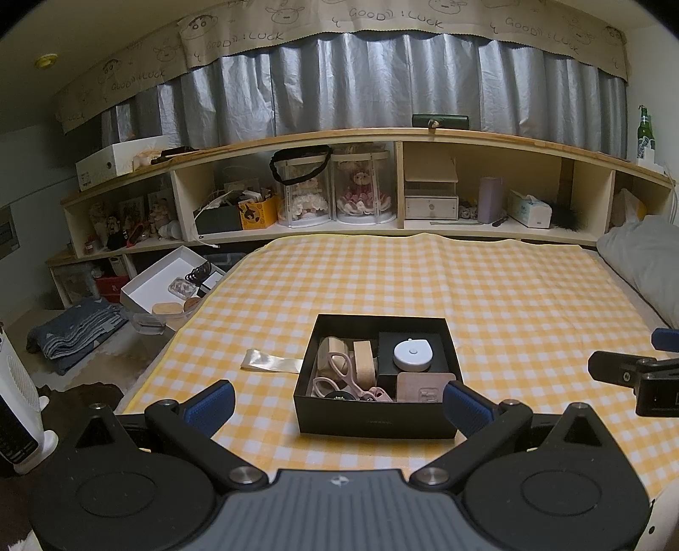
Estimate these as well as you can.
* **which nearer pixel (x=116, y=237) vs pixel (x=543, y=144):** Pixel (x=543, y=144)
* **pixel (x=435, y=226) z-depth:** 86.5 cm
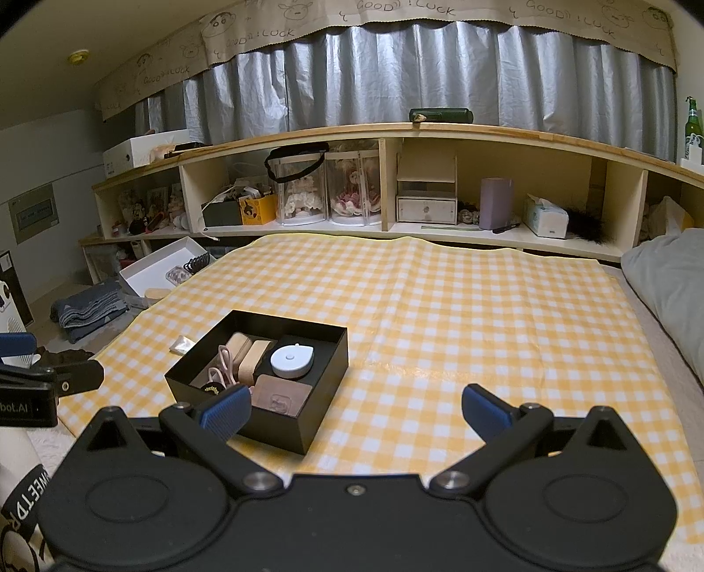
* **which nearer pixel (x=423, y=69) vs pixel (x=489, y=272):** Pixel (x=489, y=272)
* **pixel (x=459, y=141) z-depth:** 87.0 cm
